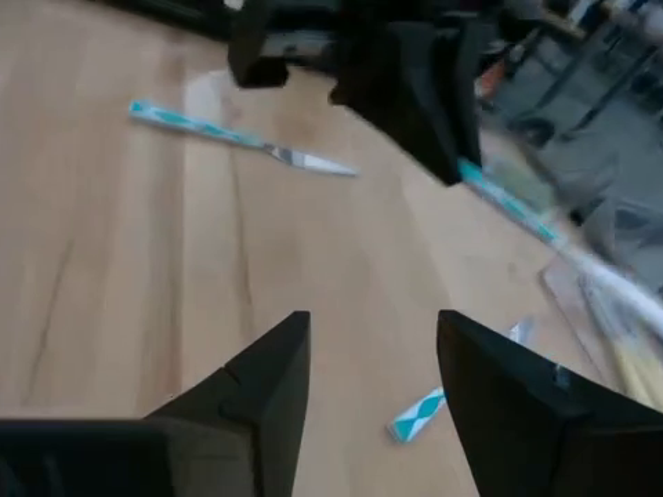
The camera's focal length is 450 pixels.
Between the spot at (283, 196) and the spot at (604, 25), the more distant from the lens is the spot at (604, 25).
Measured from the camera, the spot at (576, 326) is 46.3 centimeters away.
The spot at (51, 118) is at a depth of 35.0 centimeters.
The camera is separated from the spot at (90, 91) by 39.0 centimeters.
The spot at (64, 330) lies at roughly 24.4 centimeters from the camera.
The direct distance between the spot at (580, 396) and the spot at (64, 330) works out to 25.8 centimeters.
